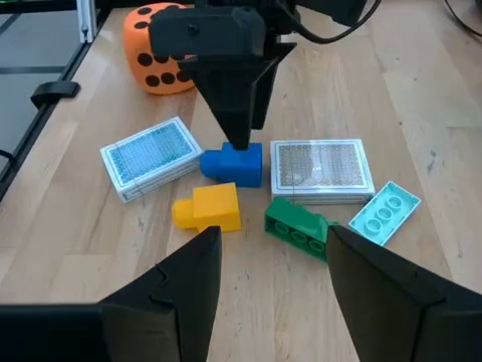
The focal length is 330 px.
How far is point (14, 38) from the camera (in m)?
2.195
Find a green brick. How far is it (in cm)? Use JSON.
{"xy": [297, 225], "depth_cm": 25.6}
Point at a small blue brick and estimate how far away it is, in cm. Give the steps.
Position in the image: (228, 165)
Opposite edges: (200, 163), (262, 165)
Size in pixels = sqrt((262 - 200)**2 + (165 - 163)**2) = 62 px
Real size ~ 5.8 cm
Depth = focal length * real size / size in pixels = 330 * 5.8 / 62 = 30.9 cm
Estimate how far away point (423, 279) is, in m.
0.067
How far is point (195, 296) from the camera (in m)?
0.070
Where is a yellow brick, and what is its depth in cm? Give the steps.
Position in the image: (202, 211)
Opposite edges: (173, 213), (238, 206)
Size in pixels = sqrt((238 - 173)**2 + (213 - 206)**2) = 65 px
Real size ~ 5.7 cm
Depth = focal length * real size / size in pixels = 330 * 5.7 / 65 = 28.9 cm
